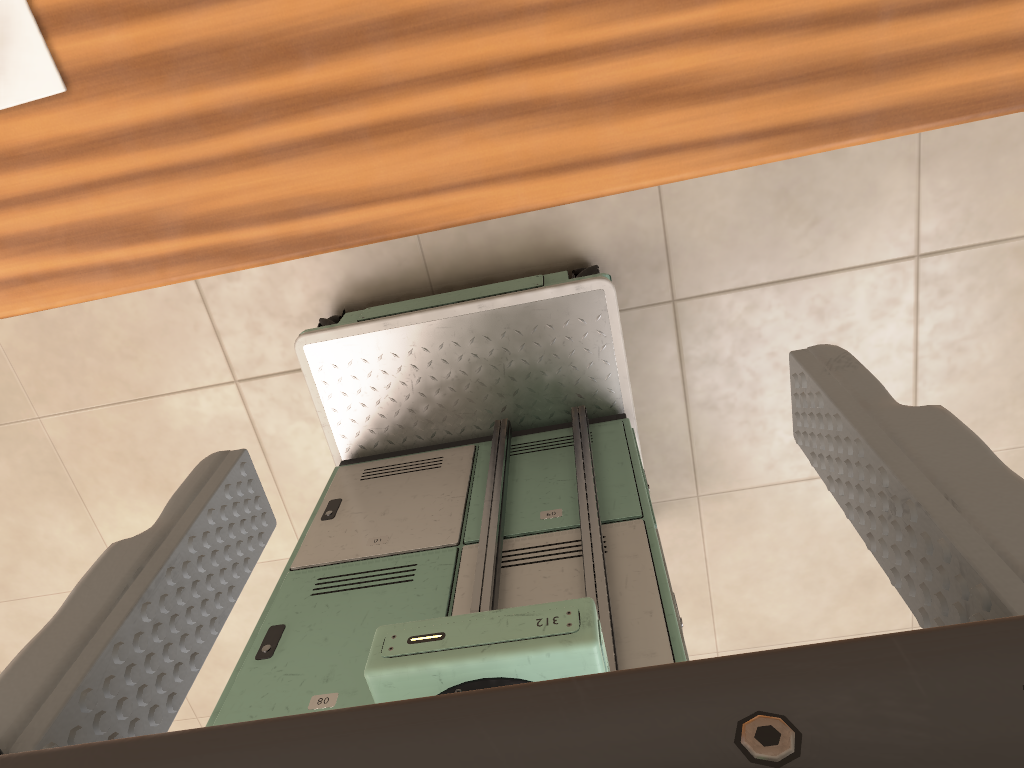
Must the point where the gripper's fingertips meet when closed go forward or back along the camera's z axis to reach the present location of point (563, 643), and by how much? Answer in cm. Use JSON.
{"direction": "forward", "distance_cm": 35.6}

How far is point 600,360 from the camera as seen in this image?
4.243 ft

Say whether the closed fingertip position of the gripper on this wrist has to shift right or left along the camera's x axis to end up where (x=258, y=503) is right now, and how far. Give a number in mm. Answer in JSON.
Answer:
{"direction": "left", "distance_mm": 54}

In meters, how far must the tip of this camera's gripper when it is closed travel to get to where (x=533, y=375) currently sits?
1.16

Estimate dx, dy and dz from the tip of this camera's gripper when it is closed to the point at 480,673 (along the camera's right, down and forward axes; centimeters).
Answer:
(-2.3, 19.2, 36.5)

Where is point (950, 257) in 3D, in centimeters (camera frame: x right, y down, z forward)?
(80.9, -23.3, 135.4)

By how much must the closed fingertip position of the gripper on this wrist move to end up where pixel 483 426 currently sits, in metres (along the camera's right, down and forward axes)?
(-0.054, 0.066, 1.204)

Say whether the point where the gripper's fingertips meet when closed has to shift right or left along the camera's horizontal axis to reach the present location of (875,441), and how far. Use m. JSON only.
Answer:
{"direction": "right", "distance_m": 0.053}

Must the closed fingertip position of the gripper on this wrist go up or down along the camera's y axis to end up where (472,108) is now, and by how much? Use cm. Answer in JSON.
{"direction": "up", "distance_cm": 23.1}

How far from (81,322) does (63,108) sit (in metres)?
1.02

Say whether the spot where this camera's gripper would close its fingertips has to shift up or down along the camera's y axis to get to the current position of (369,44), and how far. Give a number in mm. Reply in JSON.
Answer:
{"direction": "up", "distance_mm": 274}

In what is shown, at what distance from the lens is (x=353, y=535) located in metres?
1.13

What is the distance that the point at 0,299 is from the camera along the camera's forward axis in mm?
666

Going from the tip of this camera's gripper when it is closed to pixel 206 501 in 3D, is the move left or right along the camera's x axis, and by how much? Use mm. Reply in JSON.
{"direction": "left", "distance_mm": 57}

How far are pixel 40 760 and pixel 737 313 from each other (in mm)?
1440

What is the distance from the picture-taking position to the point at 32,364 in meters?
1.52

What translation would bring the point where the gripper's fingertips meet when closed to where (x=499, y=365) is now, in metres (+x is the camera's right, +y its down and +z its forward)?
(-0.023, -0.045, 1.152)

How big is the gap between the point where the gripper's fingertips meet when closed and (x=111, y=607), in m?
0.08

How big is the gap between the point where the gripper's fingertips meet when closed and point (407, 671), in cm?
42.1
